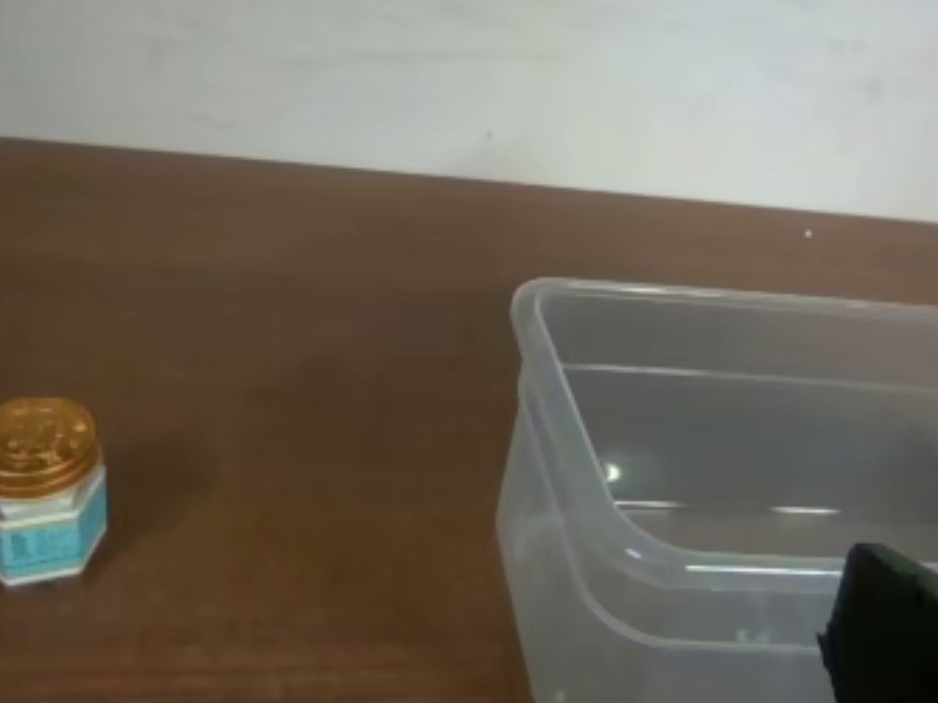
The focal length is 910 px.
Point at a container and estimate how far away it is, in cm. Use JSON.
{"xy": [754, 429], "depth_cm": 34.9}
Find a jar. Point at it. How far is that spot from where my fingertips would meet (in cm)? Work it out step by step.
Where the fingertips would meet: at (391, 598), depth ≈ 9.5 cm
Jar: at (35, 466), depth ≈ 27.6 cm
Forward = object depth - fingertip depth = 27.6 - 9.5 = 18.1 cm
Right of the fingertips ≈ -11.0 cm
Down from the fingertips ≈ 2.4 cm
Distance = √(forward² + right² + down²) = √(18.1² + (-11.0)² + 2.4²) = 21.3 cm
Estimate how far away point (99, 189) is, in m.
0.555
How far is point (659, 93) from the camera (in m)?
0.631
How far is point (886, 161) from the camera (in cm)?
67.5
